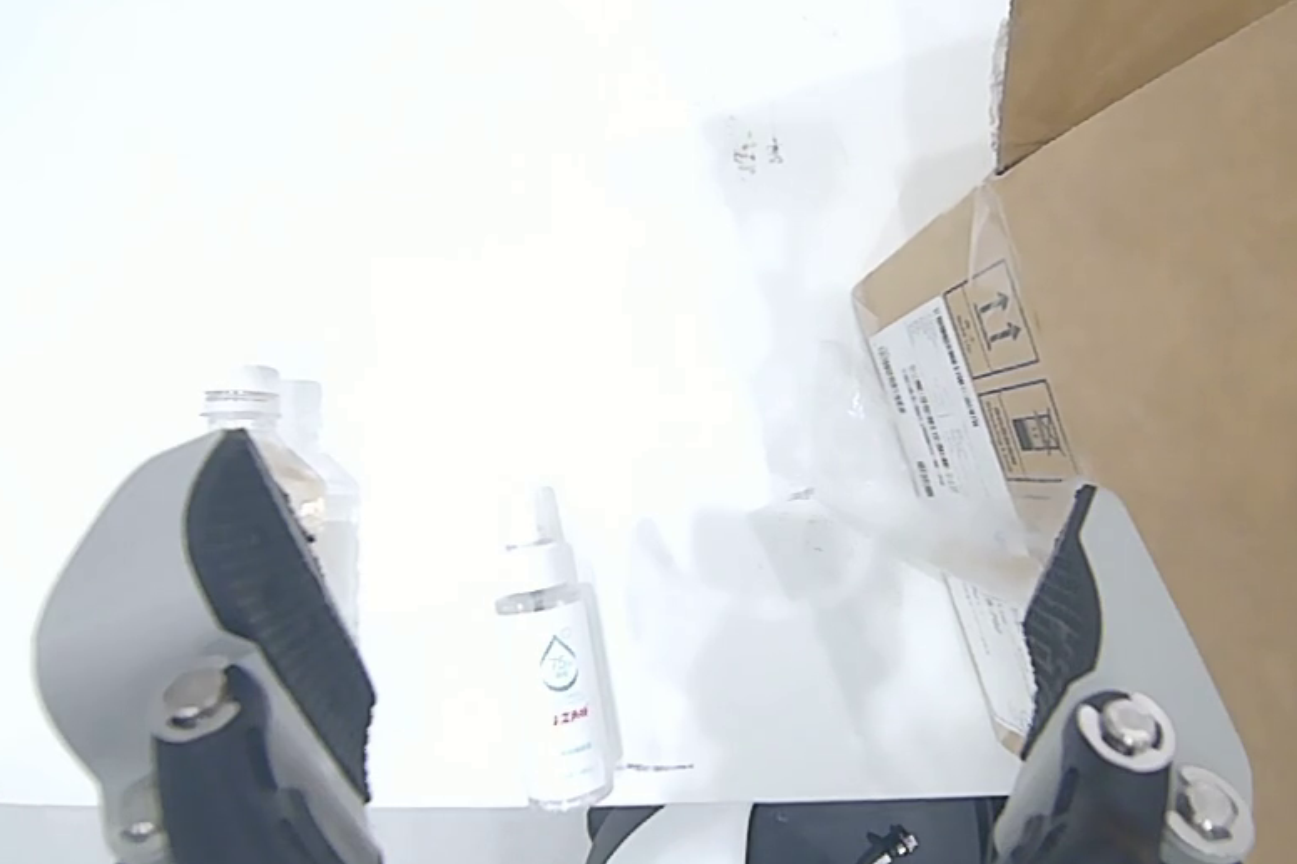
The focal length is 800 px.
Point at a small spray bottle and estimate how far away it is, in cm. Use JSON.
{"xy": [552, 652], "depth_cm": 33.6}
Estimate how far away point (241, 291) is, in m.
0.371
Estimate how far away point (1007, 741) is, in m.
0.388
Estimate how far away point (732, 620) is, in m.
0.386
